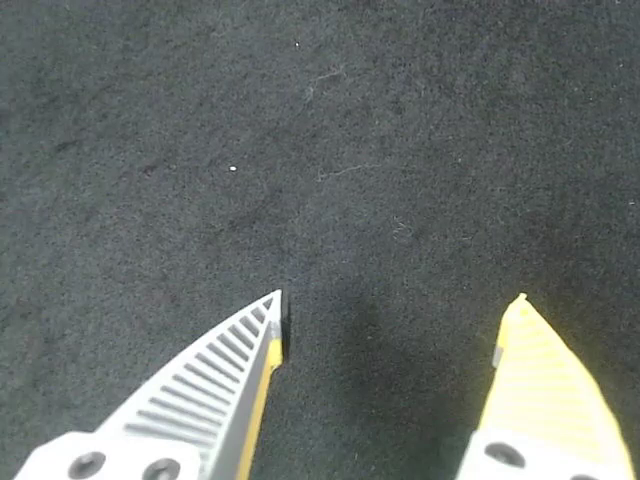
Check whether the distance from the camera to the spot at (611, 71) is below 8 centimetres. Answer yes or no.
no
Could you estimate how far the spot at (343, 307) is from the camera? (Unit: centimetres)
about 16.3 centimetres
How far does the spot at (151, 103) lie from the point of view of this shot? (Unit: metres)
about 0.167 metres
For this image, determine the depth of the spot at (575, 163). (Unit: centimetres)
about 17.4 centimetres
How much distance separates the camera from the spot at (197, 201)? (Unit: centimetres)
about 16.4 centimetres
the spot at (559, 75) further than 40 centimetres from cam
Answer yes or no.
no
